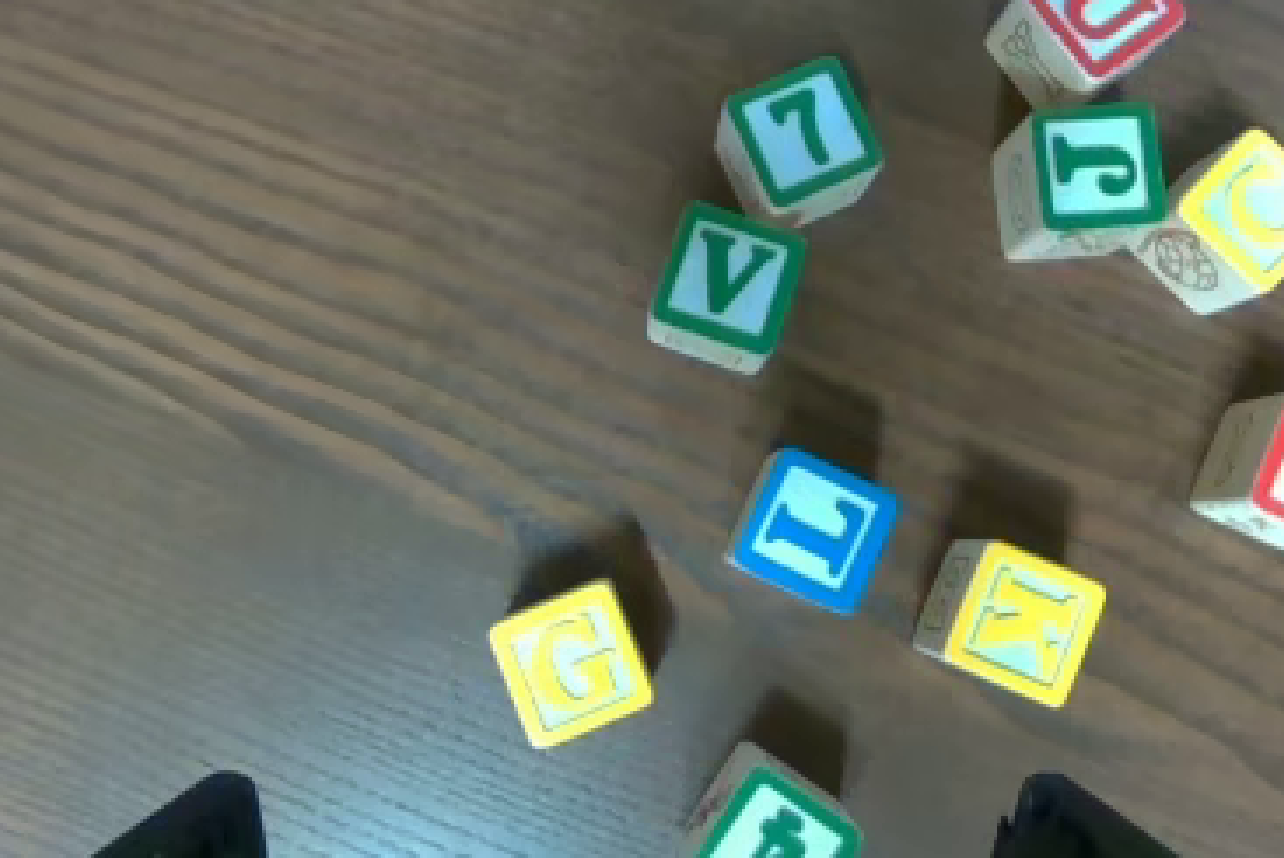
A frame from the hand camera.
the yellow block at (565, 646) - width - 3 centimetres
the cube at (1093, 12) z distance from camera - 27 centimetres
